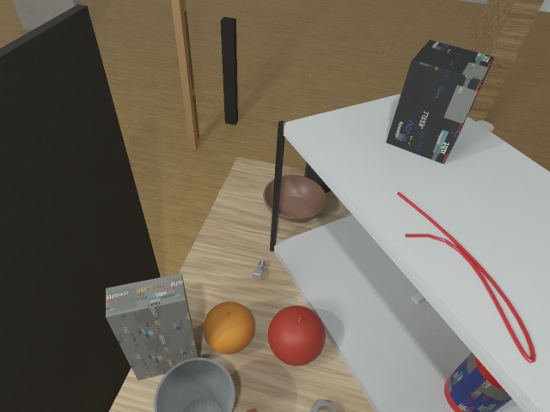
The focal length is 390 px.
Where along the depth axis is the bowl at pixel (296, 197), counting from the camera, in meters? 0.818
So how far away from us is the bolt at pixel (259, 271) in this picture, in meters? 0.666
Distance of the box at pixel (152, 324) from the lens, in meters? 0.457
What depth does the camera see the spot at (130, 354) at, in meters? 0.493
what is distance of the spot at (131, 107) to the camera
In meters, please. 2.423
how far apart the bowl at pixel (296, 197) and the box at pixel (152, 324)
In meters, please. 0.435
How far into the scene is the spot at (247, 119), counting from the camera, in meters? 2.397
Determine whether the spot at (475, 114) is positioned farther from the camera than the spot at (163, 261). Answer yes or no. yes
